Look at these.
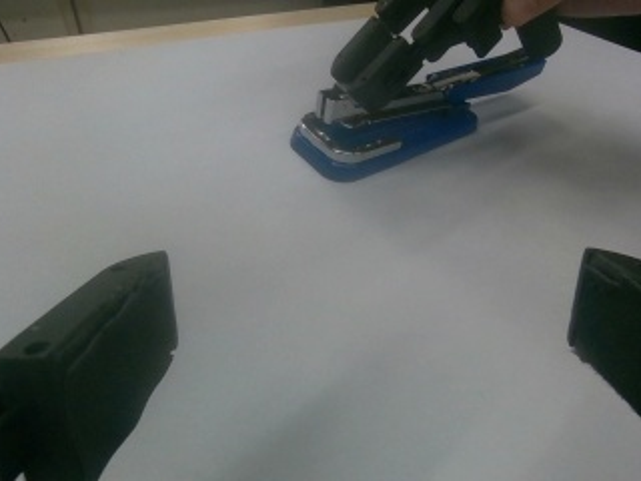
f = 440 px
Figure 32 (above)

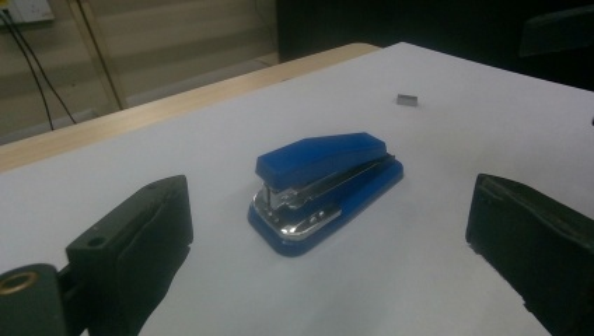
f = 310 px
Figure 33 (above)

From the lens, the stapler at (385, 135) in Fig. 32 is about 27 cm away.
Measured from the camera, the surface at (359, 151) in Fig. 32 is 25 cm away.
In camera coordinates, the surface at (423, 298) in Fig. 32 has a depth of 20 cm.
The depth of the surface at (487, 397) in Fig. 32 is 16 cm.
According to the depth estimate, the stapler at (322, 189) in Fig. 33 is 22 cm from the camera.
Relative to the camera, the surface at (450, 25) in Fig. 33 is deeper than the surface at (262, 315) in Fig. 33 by 57 cm.
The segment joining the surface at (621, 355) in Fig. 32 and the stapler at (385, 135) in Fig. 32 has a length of 21 cm.
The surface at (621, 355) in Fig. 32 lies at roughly 7 cm from the camera.
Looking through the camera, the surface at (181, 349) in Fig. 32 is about 17 cm away.
